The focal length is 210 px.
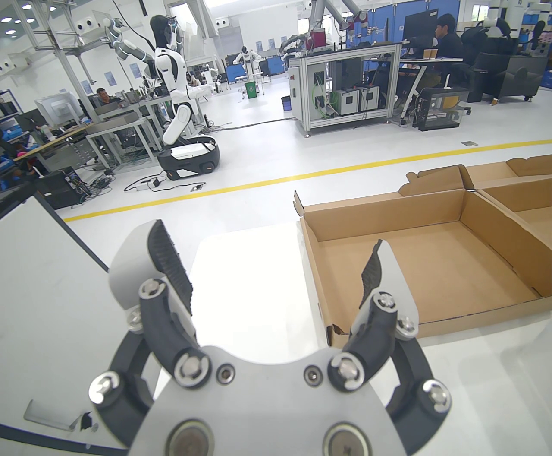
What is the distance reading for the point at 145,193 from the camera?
2.40 m

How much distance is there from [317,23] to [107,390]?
367.4cm

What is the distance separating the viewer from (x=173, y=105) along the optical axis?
219.6 cm

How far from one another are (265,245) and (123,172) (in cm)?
356.8

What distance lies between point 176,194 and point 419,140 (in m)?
2.76

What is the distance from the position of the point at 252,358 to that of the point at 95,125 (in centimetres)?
397.3

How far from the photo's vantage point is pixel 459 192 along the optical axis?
36.9 cm

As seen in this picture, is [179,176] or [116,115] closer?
[179,176]

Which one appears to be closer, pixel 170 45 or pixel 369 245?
pixel 369 245

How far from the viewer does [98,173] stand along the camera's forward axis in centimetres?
328.5

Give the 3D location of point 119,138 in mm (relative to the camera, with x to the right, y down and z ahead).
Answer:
(-2625, -1614, 3481)

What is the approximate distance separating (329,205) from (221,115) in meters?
5.25

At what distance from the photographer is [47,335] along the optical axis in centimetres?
35.4

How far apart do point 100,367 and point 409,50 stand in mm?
3711

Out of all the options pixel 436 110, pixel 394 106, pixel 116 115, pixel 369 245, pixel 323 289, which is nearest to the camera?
pixel 323 289

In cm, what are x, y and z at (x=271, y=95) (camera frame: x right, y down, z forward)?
(5.5, -360.7, 540.1)

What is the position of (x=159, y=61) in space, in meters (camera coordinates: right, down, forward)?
(-1.035, -1.596, 1.840)

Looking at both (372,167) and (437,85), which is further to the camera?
(437,85)

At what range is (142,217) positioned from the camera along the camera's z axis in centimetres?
200.0

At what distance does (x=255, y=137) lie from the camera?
3211 mm

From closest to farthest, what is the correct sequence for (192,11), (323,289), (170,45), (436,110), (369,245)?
1. (323,289)
2. (369,245)
3. (170,45)
4. (436,110)
5. (192,11)

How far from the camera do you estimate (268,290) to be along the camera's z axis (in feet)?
1.19

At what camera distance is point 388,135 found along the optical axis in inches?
95.25
